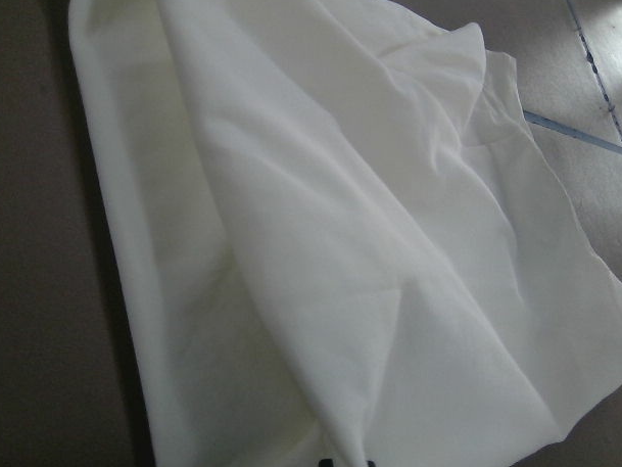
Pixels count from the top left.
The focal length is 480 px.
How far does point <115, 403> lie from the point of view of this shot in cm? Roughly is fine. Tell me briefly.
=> Roughly 14 cm.
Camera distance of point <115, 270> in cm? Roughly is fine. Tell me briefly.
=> Depth: 16 cm.
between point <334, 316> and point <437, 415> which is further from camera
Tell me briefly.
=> Looks like point <437, 415>.
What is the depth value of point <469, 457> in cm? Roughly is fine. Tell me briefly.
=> Roughly 21 cm.
